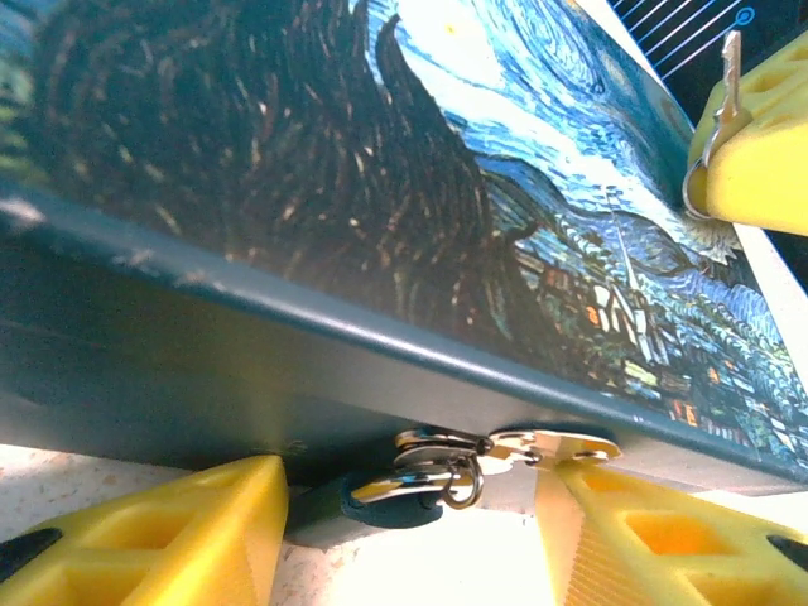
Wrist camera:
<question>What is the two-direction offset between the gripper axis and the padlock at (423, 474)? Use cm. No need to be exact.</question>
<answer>Right by 0 centimetres / up by 1 centimetre.</answer>
